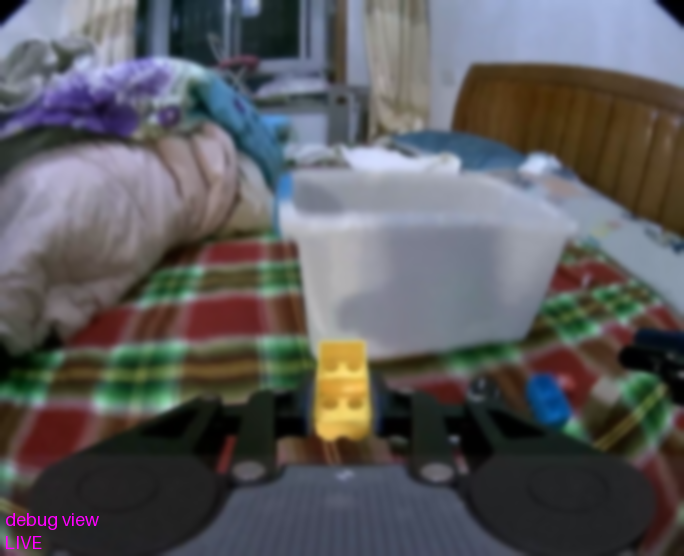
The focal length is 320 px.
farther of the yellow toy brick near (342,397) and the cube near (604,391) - the cube
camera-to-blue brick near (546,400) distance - 21.5 cm
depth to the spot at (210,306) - 35.3 cm
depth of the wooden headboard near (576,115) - 77.0 cm
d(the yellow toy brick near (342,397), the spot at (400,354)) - 17.3 cm
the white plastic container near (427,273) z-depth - 23.9 cm
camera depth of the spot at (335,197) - 35.7 cm
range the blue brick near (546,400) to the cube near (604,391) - 6.8 cm
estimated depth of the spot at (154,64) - 33.6 cm
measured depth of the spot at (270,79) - 205.6 cm
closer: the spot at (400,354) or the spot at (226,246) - the spot at (400,354)
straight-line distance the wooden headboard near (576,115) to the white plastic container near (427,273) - 116.8 cm
